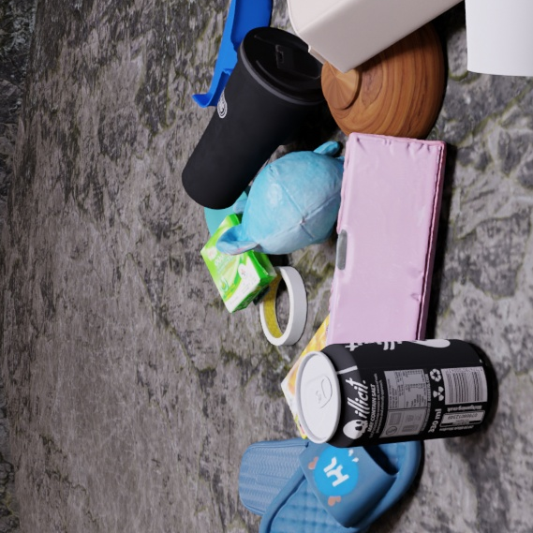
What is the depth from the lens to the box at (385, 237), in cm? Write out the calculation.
Edge pixels: (397, 137), (377, 341)
Real size parallel to the image plane ≈ 18.6 cm
Size in the image = √((397 - 377)² + (341 - 137)²) = 205 px
Focal length ≈ 860 px
Depth = focal length × real size / size in the image = 860 × 18.6 / 205 = 78.0 cm
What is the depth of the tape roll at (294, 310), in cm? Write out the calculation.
Edge pixels: (283, 265), (283, 346)
Real size parallel to the image plane ≈ 9.7 cm
Size in the image = 346 - 265 = 81 px
Depth = focal length × real size / size in the image = 860 × 9.7 / 81 = 103.0 cm
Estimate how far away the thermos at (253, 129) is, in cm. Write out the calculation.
Edge pixels: (297, 36), (217, 209)
Real size parallel to the image plane ≈ 21.0 cm
Size in the image = √((297 - 217)² + (209 - 36)²) = 191 px
Depth = focal length × real size / size in the image = 860 × 21.0 / 191 = 94.6 cm
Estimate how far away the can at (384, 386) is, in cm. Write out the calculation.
Edge pixels: (295, 396), (497, 384)
Real size parallel to the image plane ≈ 16.4 cm
Size in the image = √((497 - 295)² + (396 - 384)²) = 202 px
Depth = focal length × real size / size in the image = 860 × 16.4 / 202 = 69.8 cm
